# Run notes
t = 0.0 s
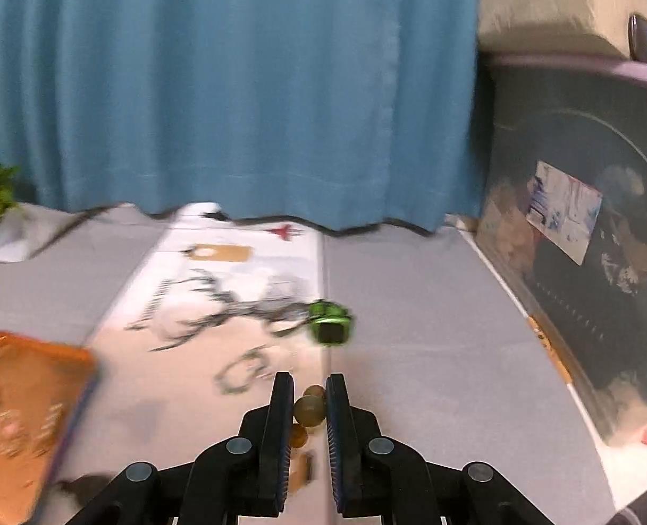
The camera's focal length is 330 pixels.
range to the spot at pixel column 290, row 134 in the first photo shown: 57.8 cm
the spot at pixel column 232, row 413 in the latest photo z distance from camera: 29.9 cm
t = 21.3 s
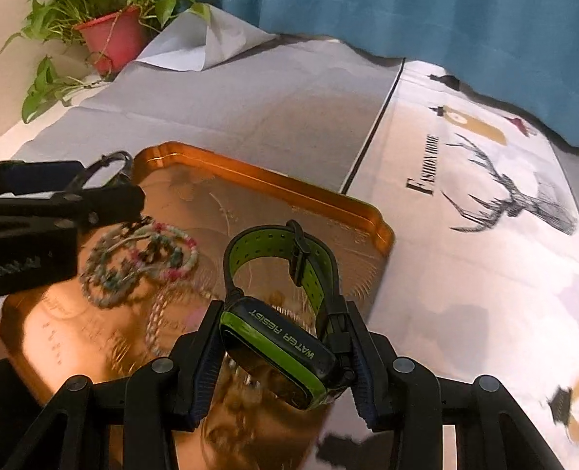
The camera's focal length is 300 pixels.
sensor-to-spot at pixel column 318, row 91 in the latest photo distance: 40.6 cm
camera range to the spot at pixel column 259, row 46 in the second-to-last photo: 48.4 cm
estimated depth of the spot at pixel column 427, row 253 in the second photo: 22.4 cm
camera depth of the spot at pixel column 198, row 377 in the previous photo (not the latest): 33.2 cm
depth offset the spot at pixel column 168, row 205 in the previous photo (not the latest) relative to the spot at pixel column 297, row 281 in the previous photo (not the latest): 15.0 cm
